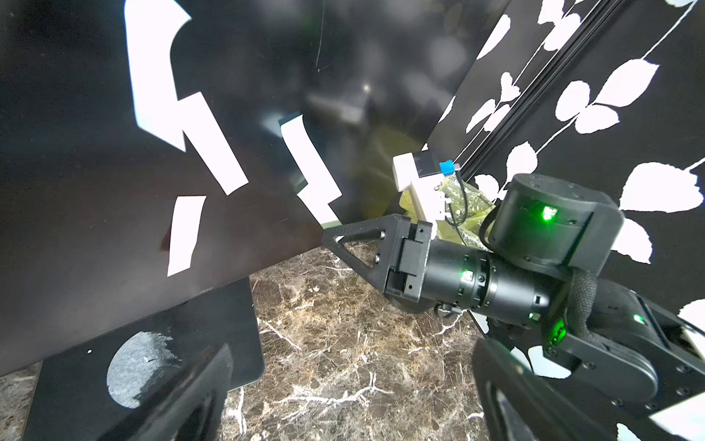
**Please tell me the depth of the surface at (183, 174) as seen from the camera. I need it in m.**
0.172 meters.

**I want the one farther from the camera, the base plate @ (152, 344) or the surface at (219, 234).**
The base plate @ (152, 344).

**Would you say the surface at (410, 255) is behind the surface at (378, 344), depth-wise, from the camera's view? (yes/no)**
No.

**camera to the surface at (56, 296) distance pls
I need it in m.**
0.176 meters.

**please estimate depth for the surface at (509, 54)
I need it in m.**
0.566 meters.

